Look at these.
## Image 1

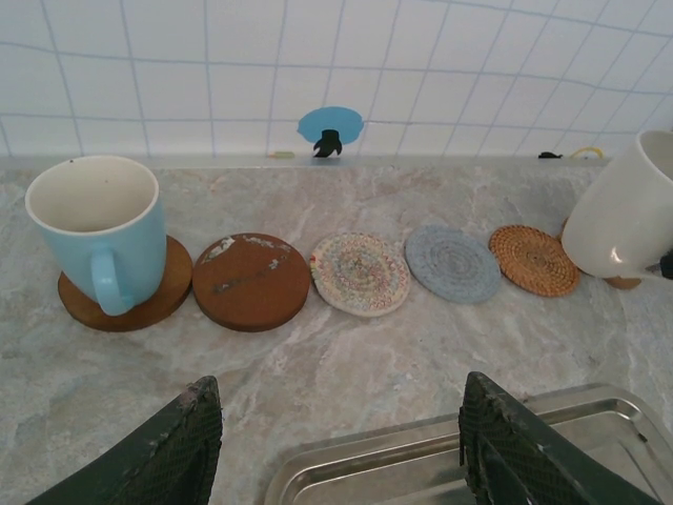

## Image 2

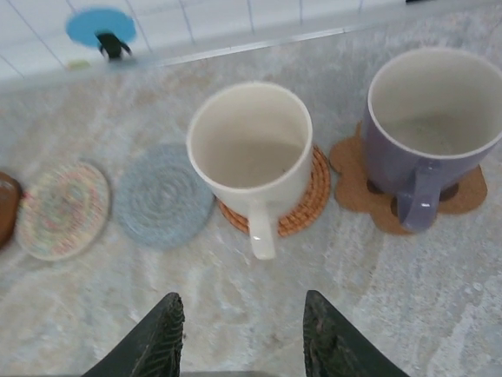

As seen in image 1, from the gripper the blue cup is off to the left.
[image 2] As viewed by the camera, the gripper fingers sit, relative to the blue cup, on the left.
